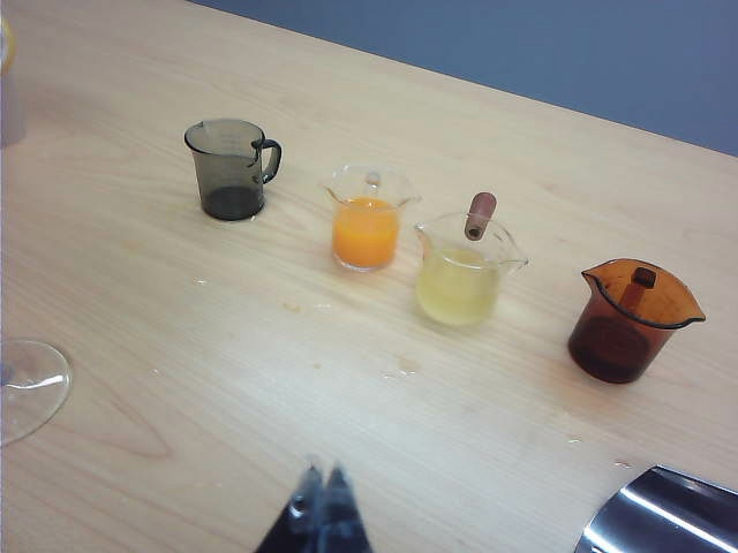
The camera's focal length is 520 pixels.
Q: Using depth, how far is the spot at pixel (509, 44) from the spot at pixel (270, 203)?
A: Approximately 0.384 m.
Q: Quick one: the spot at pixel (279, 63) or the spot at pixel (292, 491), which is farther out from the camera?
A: The spot at pixel (279, 63).
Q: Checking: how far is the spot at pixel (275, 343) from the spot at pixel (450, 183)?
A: Approximately 0.249 m.
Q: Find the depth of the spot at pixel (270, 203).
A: Approximately 0.449 m.
